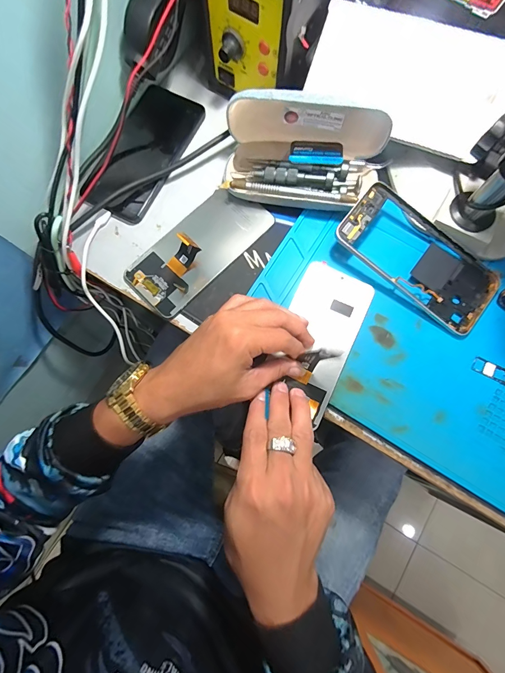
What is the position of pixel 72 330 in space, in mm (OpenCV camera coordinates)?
(-270, -10, 494)

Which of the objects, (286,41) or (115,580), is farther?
(115,580)

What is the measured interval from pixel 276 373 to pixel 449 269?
207 millimetres

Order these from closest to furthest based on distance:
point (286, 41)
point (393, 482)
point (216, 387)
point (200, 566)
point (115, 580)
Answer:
point (216, 387) < point (286, 41) < point (115, 580) < point (200, 566) < point (393, 482)

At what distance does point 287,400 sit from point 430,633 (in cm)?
96.4

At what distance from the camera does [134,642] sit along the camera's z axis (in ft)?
0.96

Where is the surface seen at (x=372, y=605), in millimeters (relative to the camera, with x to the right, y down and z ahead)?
(311, 701, 856)

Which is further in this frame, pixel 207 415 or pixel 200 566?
pixel 207 415

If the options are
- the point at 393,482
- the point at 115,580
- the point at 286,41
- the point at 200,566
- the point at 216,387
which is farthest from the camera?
the point at 393,482

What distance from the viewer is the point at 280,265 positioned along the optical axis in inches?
13.69

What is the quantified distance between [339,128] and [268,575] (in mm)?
406

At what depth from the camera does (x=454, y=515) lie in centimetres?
91.8

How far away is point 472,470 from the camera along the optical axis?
306 mm

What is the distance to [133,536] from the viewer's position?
1.367ft

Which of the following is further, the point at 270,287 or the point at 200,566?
the point at 200,566

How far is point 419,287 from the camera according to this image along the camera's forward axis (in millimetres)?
329

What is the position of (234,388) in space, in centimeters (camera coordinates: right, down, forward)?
(-1.5, 4.3, 27.4)

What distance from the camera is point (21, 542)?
0.953 ft

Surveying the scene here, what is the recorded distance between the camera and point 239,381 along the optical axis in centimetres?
27.6

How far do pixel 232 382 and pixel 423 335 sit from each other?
7.97 inches

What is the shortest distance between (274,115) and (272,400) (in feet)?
0.94

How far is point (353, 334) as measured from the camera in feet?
1.09

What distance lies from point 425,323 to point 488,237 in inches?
3.98
